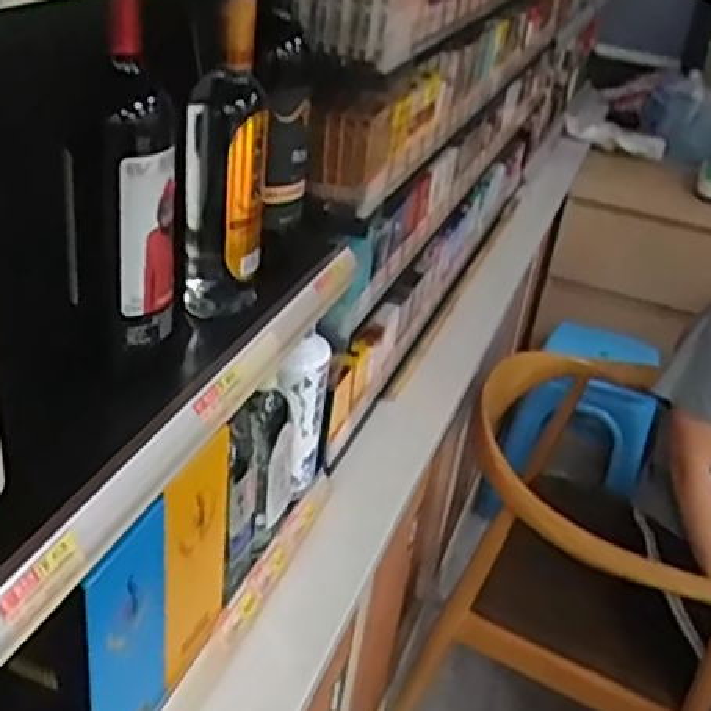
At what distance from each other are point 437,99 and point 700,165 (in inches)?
46.89

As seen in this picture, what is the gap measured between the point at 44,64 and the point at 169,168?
9.7 cm

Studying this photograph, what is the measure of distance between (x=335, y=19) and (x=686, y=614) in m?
0.981

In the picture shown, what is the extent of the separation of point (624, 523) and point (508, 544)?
36.4 cm

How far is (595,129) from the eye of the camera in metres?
2.251

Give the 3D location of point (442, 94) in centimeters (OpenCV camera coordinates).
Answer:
(10.6, -31.7, 108.3)

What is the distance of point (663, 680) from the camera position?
1398 millimetres

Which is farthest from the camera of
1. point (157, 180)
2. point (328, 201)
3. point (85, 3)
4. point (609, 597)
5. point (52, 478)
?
point (609, 597)

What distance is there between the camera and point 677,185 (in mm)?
2109

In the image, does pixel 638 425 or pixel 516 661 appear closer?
pixel 516 661

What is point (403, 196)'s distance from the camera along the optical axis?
3.419ft

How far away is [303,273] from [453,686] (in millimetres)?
1225

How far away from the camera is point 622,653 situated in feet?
4.571

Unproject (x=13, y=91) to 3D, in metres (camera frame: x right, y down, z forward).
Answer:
(-0.213, -0.164, 0.546)

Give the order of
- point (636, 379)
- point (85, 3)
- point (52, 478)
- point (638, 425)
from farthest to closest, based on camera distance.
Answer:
point (638, 425), point (636, 379), point (52, 478), point (85, 3)

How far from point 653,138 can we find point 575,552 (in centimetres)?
129.4

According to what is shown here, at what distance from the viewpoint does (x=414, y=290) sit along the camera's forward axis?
4.185 ft

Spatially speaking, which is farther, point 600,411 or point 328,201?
point 600,411

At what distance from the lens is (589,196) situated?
7.166ft

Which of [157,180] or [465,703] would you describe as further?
[465,703]

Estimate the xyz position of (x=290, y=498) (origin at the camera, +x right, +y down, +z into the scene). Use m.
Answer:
(-0.070, 0.155, 0.967)

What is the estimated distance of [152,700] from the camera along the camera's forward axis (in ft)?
2.396

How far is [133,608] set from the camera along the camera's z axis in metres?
0.647
